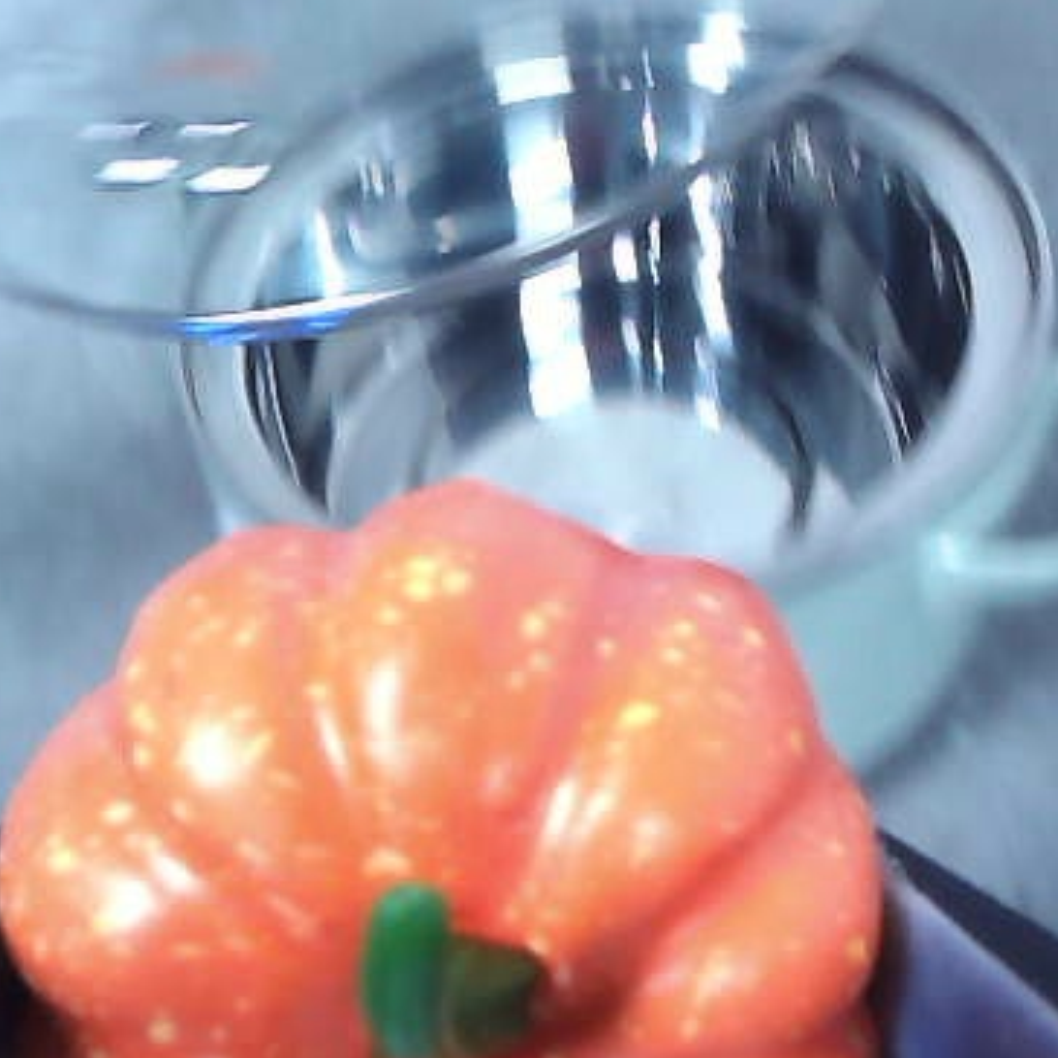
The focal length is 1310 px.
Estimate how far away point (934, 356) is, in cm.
39.2
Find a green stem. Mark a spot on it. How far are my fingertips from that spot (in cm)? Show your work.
Where the fingertips would meet: at (440, 850), depth ~ 13.4 cm
Green stem: at (449, 995), depth ~ 8.5 cm
Forward = object depth - fingertip depth = 8.5 - 13.4 = -4.9 cm
Right of the fingertips ~ 0.1 cm
Down from the fingertips ~ 0.0 cm
Distance = sqrt(forward**2 + right**2 + down**2) = sqrt((-4.9)**2 + 0.1**2 + 0.0**2) = 4.9 cm
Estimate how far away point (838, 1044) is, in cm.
9.6
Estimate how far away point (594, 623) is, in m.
0.100
